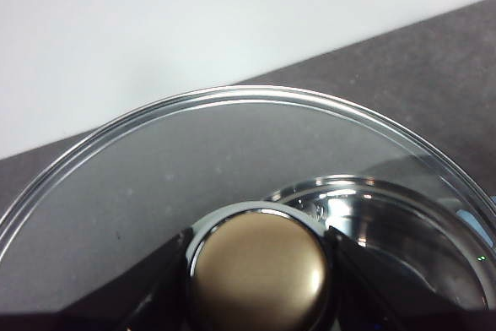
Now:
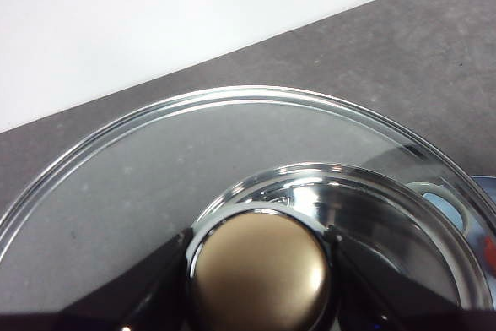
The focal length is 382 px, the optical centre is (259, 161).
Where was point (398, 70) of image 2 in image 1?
[433, 91]
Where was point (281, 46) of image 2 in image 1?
[318, 66]
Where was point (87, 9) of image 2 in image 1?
[142, 30]
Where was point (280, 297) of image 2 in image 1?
moved
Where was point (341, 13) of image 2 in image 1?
[378, 35]
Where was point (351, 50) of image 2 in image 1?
[387, 71]
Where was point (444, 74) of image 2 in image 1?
[481, 96]
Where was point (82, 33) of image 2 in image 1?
[136, 51]
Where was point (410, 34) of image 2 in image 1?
[446, 56]
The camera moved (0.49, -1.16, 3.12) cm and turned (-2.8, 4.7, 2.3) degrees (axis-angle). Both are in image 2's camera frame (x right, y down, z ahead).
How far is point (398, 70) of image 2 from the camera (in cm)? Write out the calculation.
In image 1: (433, 91)
Lens distortion: small
With the camera's turn undone = (433, 91) rotated by (2.8, -4.7, -2.3) degrees = (395, 68)
Disparity in x = 395 - 398 = -3 px, too small to triangulate
Depth by eye ≈ 70.8 cm
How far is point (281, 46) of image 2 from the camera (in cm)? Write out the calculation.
In image 1: (318, 66)
Lens distortion: small
With the camera's turn undone = (318, 66) rotated by (2.8, -4.7, -2.3) degrees = (283, 45)
Disparity in x = 283 - 281 = 2 px, too small to triangulate
Depth by eye ≈ 80.7 cm
